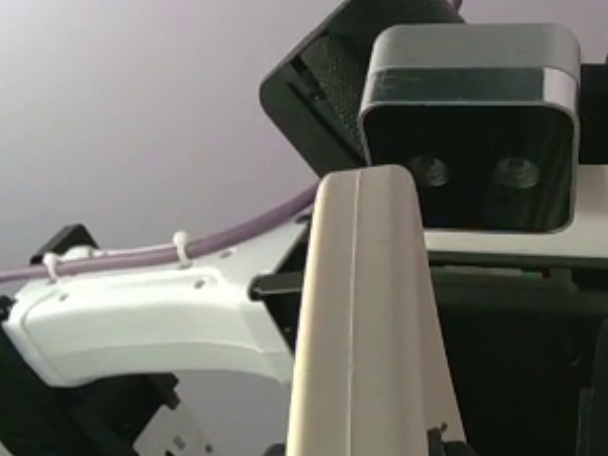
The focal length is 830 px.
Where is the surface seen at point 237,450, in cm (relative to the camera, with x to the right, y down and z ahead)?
(-7.0, 23.7, 89.6)

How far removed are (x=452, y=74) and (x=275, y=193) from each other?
0.64 meters

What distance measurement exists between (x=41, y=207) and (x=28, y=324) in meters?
0.39

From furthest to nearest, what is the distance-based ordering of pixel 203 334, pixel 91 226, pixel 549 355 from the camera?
1. pixel 91 226
2. pixel 203 334
3. pixel 549 355

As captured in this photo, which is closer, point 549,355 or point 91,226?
point 549,355

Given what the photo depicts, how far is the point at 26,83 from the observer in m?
0.76

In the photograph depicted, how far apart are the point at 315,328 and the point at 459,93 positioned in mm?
82

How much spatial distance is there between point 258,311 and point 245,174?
0.45 m

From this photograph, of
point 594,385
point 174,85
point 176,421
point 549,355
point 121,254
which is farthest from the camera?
point 174,85

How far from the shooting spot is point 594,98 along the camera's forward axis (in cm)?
15.9

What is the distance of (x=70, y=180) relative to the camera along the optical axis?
0.79m

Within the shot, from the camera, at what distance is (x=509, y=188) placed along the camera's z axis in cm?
17.2

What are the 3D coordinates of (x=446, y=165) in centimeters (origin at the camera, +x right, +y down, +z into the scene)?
(3.0, -1.3, 17.2)

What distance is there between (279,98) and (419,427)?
212 millimetres

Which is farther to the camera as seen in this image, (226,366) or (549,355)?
(226,366)

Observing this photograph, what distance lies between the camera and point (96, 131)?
777mm

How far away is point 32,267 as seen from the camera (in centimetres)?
48.2

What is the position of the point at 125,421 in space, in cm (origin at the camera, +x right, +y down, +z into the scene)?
(-10.2, 11.1, 48.6)

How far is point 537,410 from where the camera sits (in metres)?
0.20

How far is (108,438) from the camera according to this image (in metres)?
0.47

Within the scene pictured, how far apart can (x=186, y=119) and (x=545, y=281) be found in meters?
0.61

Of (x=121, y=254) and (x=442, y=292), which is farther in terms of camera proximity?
(x=121, y=254)

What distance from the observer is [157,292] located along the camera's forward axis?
389 millimetres
